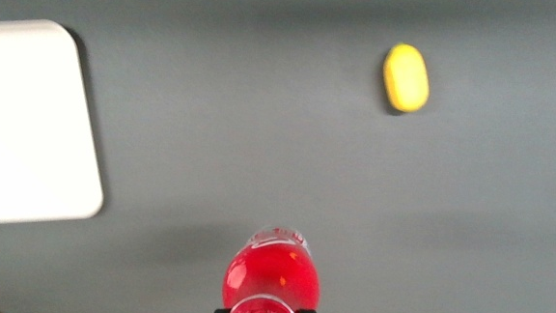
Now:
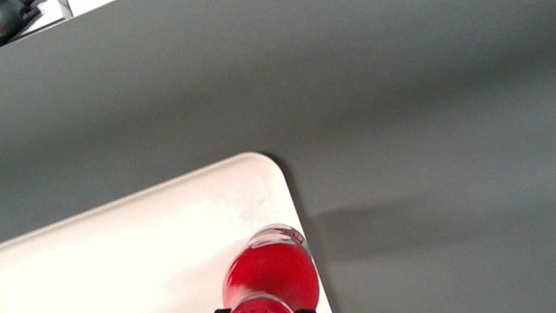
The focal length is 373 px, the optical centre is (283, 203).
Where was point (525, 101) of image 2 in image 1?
[255, 53]
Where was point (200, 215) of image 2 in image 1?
[14, 68]
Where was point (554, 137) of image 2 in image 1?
[268, 83]
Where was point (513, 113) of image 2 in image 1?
[246, 59]
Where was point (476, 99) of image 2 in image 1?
[224, 41]
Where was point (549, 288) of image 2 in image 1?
[246, 183]
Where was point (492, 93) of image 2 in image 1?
[236, 41]
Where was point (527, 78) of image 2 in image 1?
[259, 38]
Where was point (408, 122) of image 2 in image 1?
[177, 44]
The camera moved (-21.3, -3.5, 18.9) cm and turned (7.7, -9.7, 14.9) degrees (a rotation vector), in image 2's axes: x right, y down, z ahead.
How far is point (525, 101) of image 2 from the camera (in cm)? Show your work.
In image 1: (255, 53)
Lens distortion: small
With the camera's turn undone = (255, 53) rotated by (-7.7, 9.7, -14.9) degrees = (288, 112)
Shift in x = 288 − 525 = -237 px
Pixels from centre = 288 − 283 = 5 px
Depth = (focal length × move right − pixels from centre × move ahead) ÷ shift = (373 × (-21.3) − 5 × 18.9) ÷ (-237) = (-7944.9 − 94.5) ÷ (-237) = -8039.4 ÷ (-237) = 33.9 cm
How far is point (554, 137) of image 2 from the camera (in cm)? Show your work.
In image 1: (268, 83)
Lens distortion: small
With the camera's turn undone = (268, 83) rotated by (-7.7, 9.7, -14.9) degrees = (307, 135)
Shift in x = 307 − 554 = -247 px
Pixels from centre = 307 − 283 = 24 px
Depth = (focal length × move right − pixels from centre × move ahead) ÷ shift = (373 × (-21.3) − 24 × 18.9) ÷ (-247) = (-7944.9 − 453.6) ÷ (-247) = -8398.5 ÷ (-247) = 34.0 cm
